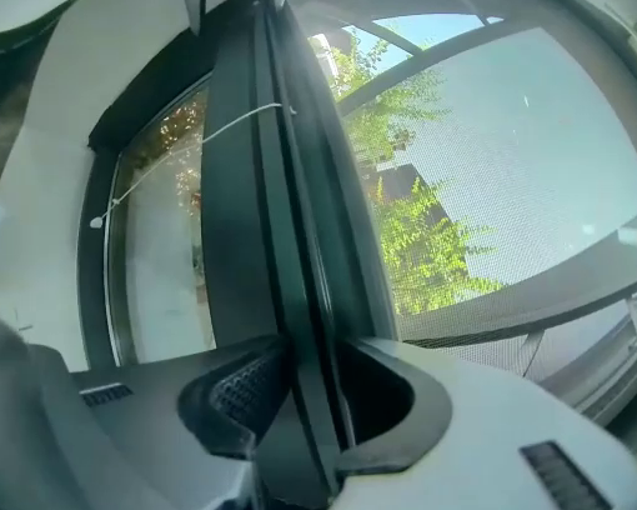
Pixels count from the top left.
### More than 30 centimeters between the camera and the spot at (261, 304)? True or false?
False.

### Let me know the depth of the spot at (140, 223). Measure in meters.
Maybe 0.366 meters.

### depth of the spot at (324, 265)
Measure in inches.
Roughly 4.2 inches.

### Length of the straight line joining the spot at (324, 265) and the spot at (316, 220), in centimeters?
Estimated: 2.7 centimeters.

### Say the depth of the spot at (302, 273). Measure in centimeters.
Roughly 10.6 centimeters.

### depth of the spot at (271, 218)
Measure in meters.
Roughly 0.112 meters.

